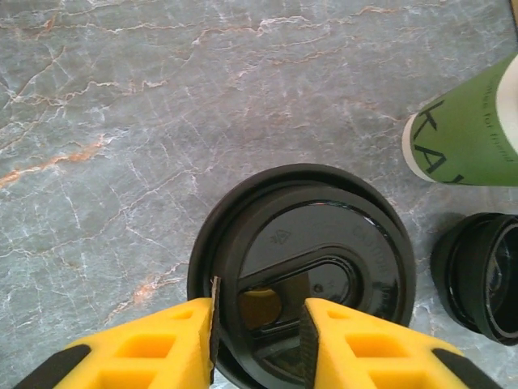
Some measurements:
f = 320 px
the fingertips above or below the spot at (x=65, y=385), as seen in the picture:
above
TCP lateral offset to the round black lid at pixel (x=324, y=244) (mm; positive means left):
-22
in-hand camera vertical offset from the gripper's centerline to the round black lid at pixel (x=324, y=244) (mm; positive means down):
-11
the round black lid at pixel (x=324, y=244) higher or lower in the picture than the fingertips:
higher
